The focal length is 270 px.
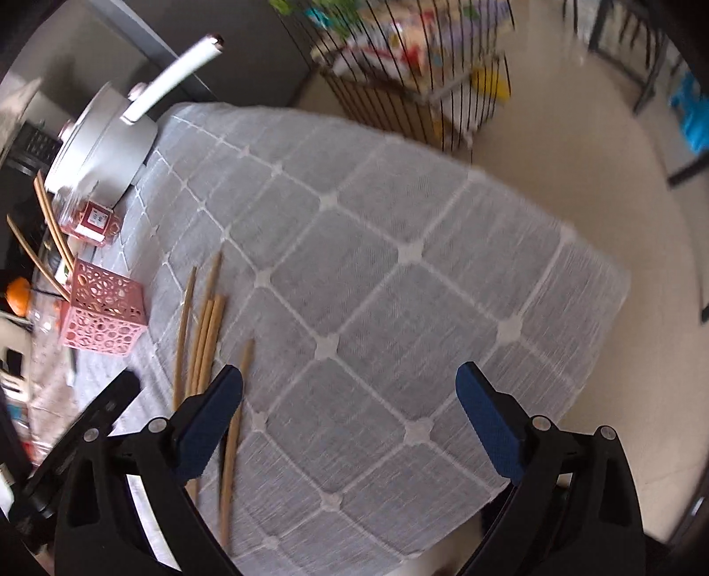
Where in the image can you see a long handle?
[176, 76]

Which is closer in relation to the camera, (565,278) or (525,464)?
(525,464)

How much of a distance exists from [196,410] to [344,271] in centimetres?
11.6

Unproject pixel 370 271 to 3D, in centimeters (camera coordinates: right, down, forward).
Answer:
(1.2, -1.3, 15.9)

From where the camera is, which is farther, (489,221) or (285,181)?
(285,181)

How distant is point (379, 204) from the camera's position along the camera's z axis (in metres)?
0.168

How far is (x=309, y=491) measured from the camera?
13.8cm

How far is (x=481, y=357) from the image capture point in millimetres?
127

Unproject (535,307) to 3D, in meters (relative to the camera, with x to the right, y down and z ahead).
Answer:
(0.099, 0.008, 0.122)

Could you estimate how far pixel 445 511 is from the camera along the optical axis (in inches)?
4.32

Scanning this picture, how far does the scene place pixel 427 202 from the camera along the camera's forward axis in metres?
0.157

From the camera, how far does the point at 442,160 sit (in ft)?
0.531

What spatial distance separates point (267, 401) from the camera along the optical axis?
164 millimetres

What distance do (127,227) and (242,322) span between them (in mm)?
330

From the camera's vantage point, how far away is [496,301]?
0.428 ft

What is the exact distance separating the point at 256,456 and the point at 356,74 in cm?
53.7

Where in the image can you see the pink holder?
(104, 313)

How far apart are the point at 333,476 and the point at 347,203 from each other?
0.175m

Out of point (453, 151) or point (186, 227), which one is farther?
point (453, 151)

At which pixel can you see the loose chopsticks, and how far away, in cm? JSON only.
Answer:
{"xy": [203, 337], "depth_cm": 19.5}
